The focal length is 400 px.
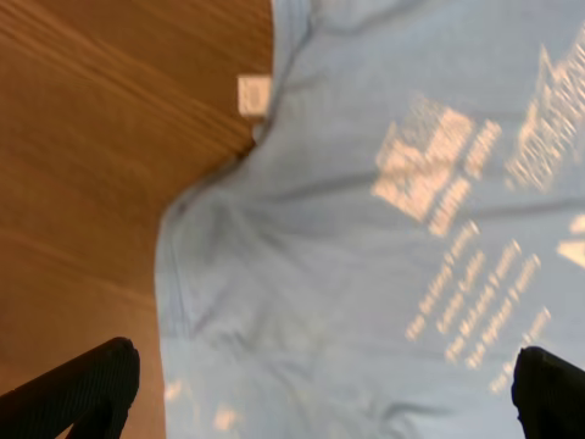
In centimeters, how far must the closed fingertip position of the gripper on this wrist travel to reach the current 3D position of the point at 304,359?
26.1

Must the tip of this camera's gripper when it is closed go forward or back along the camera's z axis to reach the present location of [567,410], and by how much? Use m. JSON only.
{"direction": "back", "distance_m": 0.024}

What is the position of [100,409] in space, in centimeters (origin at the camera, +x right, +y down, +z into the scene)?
(-4.0, 3.9, 8.5)

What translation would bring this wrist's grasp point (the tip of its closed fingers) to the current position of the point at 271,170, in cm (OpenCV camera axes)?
(-2.4, -7.2, 21.7)

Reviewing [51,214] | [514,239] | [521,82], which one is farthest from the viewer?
[51,214]

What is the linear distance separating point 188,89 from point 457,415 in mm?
355

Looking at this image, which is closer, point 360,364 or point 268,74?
point 268,74

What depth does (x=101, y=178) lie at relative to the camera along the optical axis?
1.064 ft

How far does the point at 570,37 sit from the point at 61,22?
0.375 m

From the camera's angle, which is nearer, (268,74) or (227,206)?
(268,74)

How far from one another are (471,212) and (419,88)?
0.105 meters

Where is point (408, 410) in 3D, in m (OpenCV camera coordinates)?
(0.104, 0.170, 0.342)

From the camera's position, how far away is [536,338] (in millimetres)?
320

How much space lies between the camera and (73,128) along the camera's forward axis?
319 millimetres

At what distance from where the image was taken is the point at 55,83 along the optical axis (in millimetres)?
313

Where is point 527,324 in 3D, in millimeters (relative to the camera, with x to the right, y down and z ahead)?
(200, 90, 318)

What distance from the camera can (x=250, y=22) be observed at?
0.957 ft

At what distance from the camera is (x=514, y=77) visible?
282mm

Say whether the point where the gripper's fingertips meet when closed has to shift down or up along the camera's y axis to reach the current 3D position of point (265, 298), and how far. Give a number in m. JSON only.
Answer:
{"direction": "down", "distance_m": 0.032}

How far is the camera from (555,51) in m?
0.276

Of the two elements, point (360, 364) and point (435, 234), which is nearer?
point (435, 234)

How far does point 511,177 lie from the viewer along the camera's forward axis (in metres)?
0.296

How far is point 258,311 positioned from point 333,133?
15.8 centimetres

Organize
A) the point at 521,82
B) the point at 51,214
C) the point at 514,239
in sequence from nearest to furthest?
1. the point at 521,82
2. the point at 514,239
3. the point at 51,214

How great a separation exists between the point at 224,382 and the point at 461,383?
0.207 m

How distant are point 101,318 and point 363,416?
24.2cm

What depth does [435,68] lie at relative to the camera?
0.286 meters
